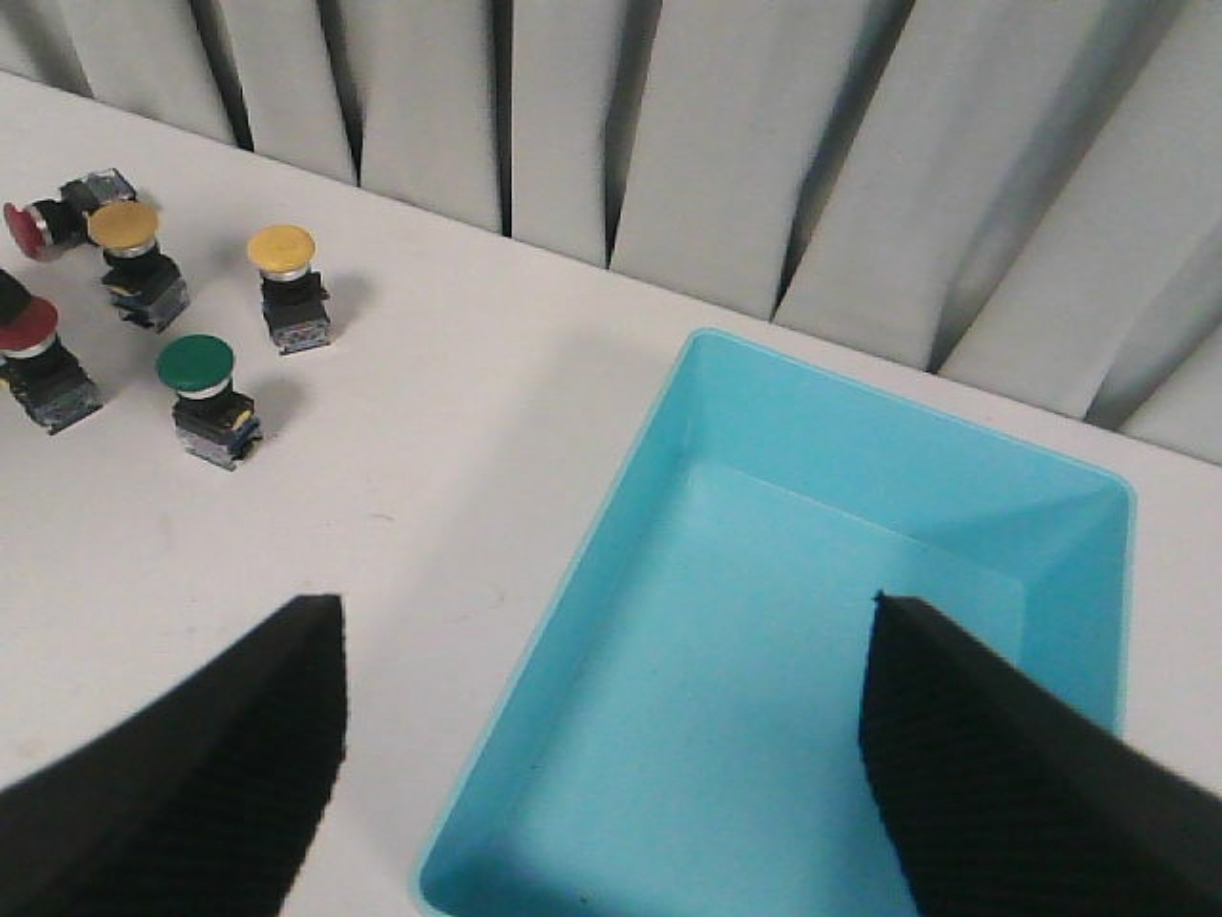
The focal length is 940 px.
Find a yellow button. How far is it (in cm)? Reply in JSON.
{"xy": [281, 249], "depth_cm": 55.6}
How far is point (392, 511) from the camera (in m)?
0.545
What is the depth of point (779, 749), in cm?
47.5
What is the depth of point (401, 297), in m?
0.651
